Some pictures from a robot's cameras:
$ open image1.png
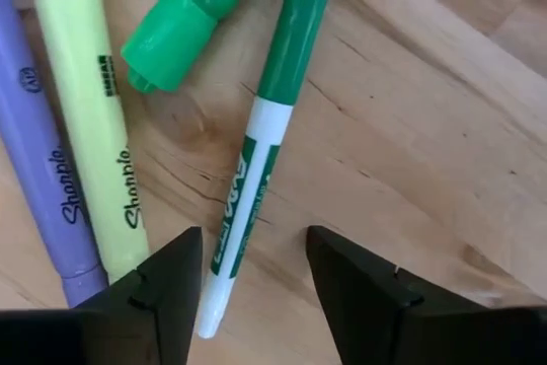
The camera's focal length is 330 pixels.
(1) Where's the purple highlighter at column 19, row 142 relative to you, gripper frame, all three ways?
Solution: left 70 millimetres; up 34 millimetres; back 6 millimetres
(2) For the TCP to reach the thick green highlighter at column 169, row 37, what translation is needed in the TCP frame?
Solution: left 25 millimetres; up 61 millimetres; back 10 millimetres
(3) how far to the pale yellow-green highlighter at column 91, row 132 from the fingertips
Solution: 61 millimetres
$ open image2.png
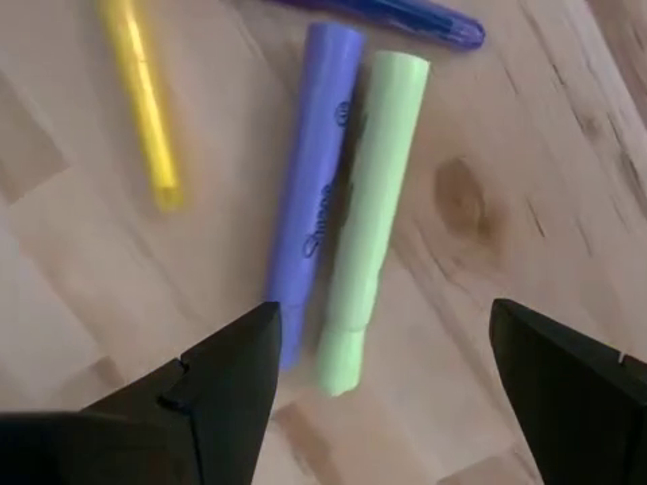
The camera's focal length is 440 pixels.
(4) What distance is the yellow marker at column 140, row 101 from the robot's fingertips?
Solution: 112 millimetres
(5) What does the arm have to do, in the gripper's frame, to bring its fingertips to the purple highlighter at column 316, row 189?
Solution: left 22 millimetres; up 21 millimetres; forward 45 millimetres
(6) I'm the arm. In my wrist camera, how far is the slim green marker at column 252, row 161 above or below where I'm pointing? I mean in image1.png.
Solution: up 31 millimetres
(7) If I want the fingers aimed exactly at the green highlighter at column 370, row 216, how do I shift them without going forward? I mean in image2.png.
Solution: left 4 millimetres; up 13 millimetres
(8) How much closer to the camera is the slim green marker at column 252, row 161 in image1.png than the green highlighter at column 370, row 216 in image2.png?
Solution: 59 millimetres
